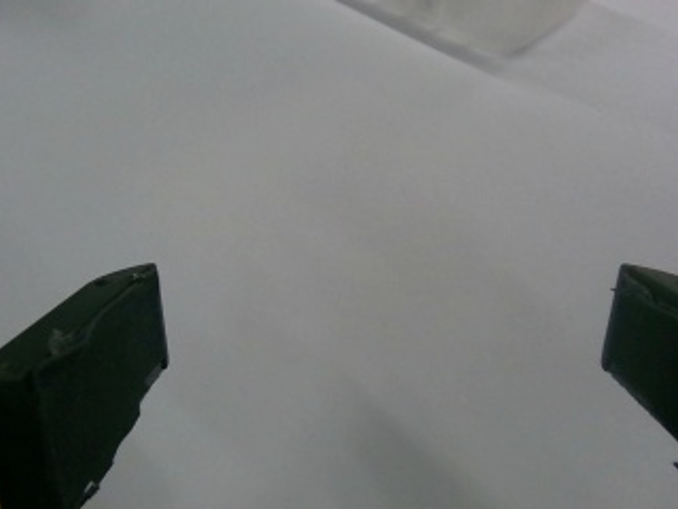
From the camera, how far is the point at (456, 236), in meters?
0.205 meters
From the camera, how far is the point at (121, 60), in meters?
0.276 meters
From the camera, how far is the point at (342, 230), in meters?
0.205 meters
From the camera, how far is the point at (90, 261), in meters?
0.191 meters
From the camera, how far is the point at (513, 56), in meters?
0.296 meters
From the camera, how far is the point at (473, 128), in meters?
0.251 meters
